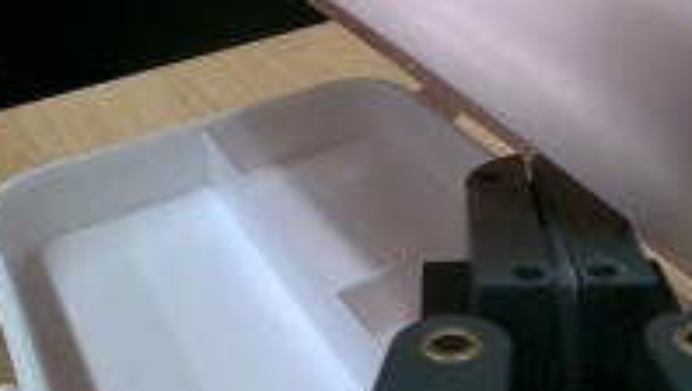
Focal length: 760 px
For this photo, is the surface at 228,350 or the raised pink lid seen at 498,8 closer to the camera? The raised pink lid seen at 498,8 is closer to the camera.
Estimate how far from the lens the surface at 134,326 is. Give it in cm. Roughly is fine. 25 centimeters from the camera.
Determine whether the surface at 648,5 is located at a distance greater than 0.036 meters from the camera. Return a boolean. true
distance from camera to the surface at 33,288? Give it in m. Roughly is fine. Estimated at 0.26 meters.
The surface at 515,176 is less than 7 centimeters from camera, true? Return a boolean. false
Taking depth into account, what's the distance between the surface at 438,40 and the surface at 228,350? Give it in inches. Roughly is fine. Close to 7 inches.
